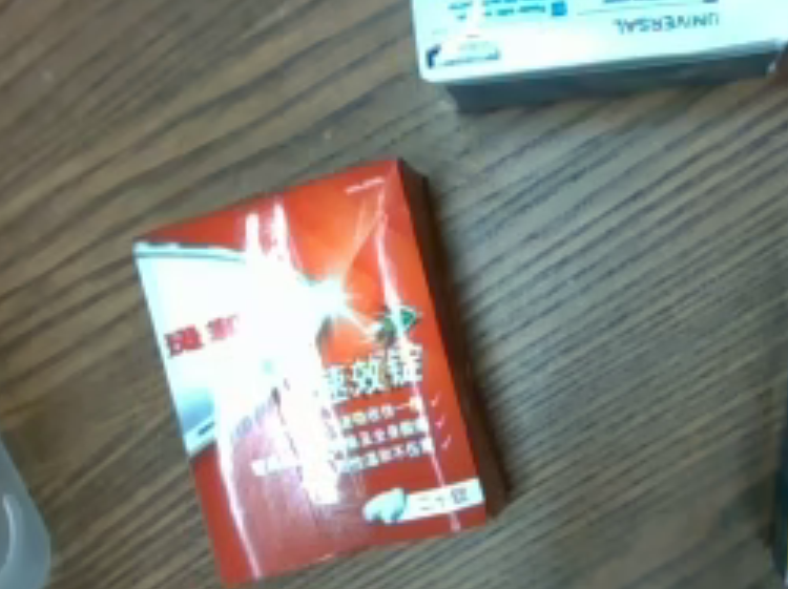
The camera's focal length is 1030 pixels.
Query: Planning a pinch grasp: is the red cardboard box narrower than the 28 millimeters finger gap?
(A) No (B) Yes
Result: (A)
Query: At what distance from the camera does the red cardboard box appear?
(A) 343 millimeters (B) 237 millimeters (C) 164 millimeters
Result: (B)
